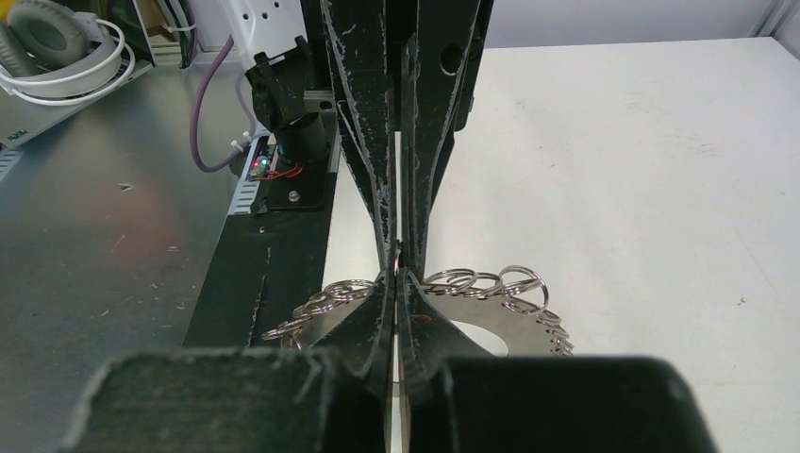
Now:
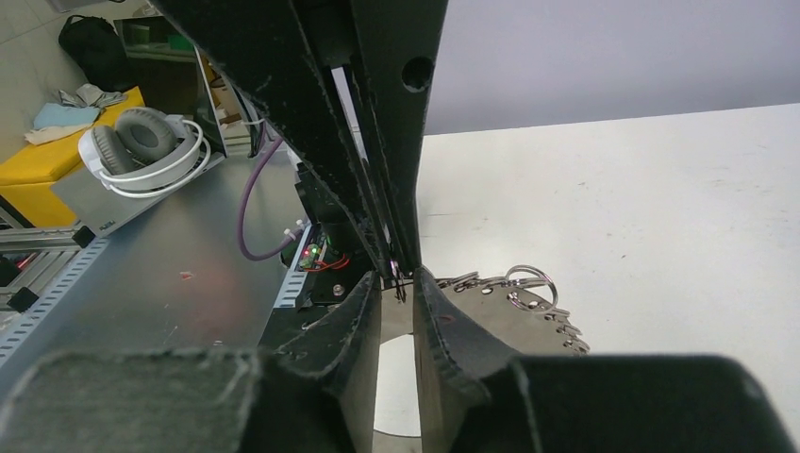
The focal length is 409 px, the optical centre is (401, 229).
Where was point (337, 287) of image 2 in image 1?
[292, 193]
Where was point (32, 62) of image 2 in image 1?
out of view
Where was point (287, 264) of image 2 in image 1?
[237, 174]
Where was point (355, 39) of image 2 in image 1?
moved
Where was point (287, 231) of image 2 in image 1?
[234, 143]
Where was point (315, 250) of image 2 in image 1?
[265, 162]
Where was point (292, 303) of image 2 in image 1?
[247, 210]
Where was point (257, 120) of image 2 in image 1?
[187, 26]
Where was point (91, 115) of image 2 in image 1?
out of view
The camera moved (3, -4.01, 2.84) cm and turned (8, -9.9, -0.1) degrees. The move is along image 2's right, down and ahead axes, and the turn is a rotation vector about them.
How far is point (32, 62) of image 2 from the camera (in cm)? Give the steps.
Same point in image 1: out of view, so can't triangulate
Depth by eye ≈ 211.1 cm
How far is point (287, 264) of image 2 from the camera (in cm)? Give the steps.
Same point in image 1: (237, 174)
Lens distortion: small
Without the rotation = (237, 174) rotated by (-8, 9.9, 0.1) degrees = (316, 233)
Parallax in y = 233 - 264 = -31 px
Pixels from centre = 233 - 229 = 4 px
Depth = (focal length * move down - pixels from centre * move ahead) / parallax = (409 * (-4.01) - 4 * 2.84) / (-31) = (-1640.09 - 11.36) / (-31) = -1651.45 / (-31) = 53.3 cm
